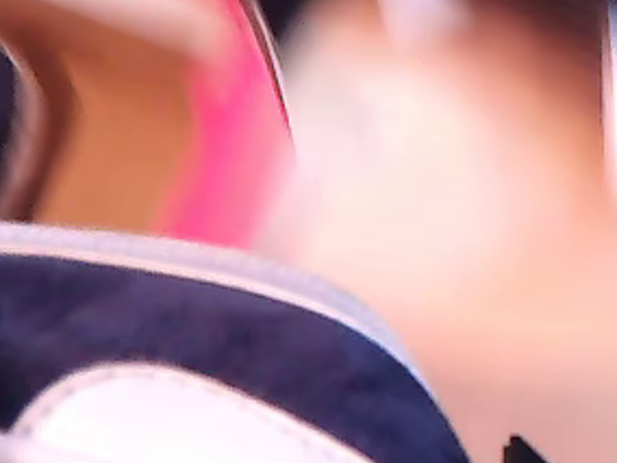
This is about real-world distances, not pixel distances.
What's the straight distance from pixel (435, 381) over to pixel (461, 55)?
approx. 6.6 inches
What's the straight distance from pixel (137, 83) over to pixel (498, 55)?
approx. 6.8 inches
What's the straight distance from pixel (7, 142) over to pixel (309, 257)?
approx. 5.3 inches
Depth to pixel (435, 381), please.
approx. 16.4 inches
